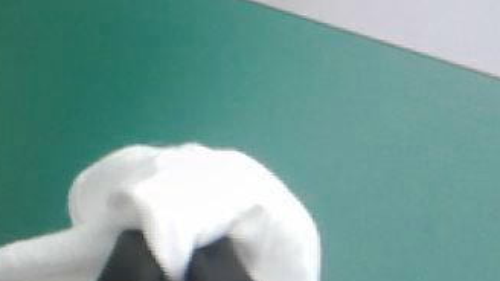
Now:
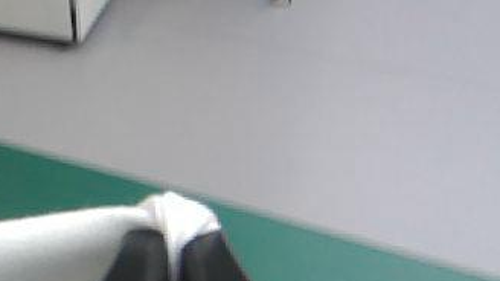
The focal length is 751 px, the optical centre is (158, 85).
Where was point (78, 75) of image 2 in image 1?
out of view
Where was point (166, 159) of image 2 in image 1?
out of view
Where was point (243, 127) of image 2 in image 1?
out of view
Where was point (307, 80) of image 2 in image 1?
out of view
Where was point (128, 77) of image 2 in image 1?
out of view
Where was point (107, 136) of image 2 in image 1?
out of view
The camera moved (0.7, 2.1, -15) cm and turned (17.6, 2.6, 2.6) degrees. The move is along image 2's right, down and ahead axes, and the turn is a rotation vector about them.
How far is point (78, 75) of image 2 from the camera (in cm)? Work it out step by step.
Match in image 1: out of view, so can't triangulate
Depth by eye ≈ 254.0 cm
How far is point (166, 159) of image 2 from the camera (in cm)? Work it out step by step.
Match in image 1: out of view, so can't triangulate
Depth by eye ≈ 216.9 cm
